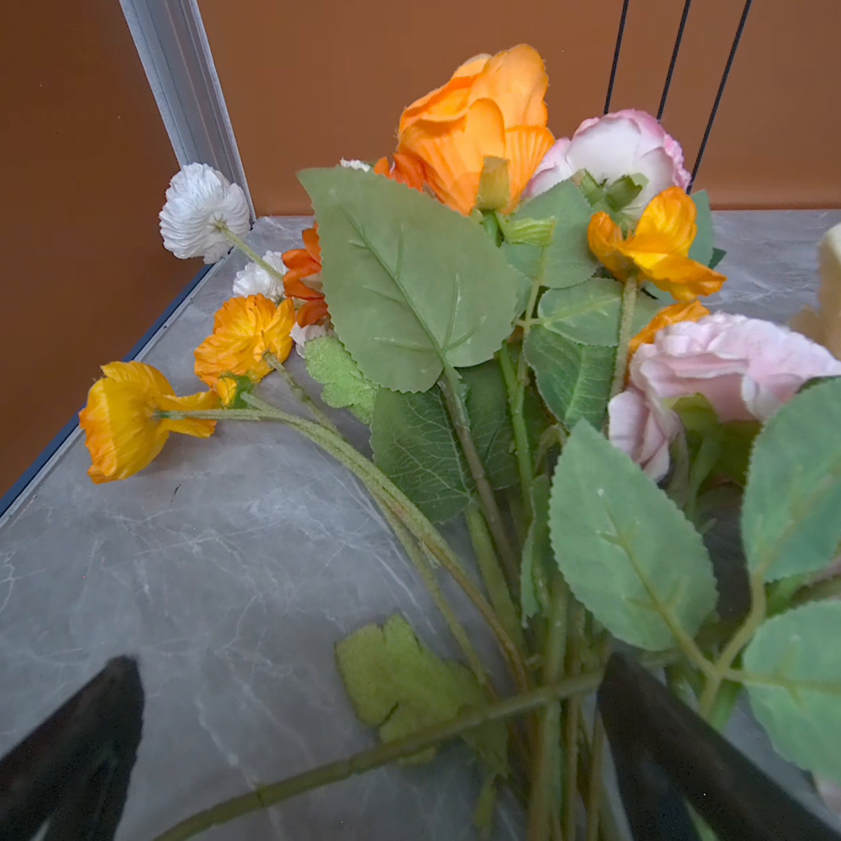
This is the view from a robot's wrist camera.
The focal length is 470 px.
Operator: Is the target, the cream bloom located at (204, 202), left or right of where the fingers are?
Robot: Left.
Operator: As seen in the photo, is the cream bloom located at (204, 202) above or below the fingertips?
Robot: Above.
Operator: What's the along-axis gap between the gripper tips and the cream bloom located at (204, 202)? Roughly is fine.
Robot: 25cm.
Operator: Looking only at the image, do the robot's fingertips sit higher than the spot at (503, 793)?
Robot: Yes.
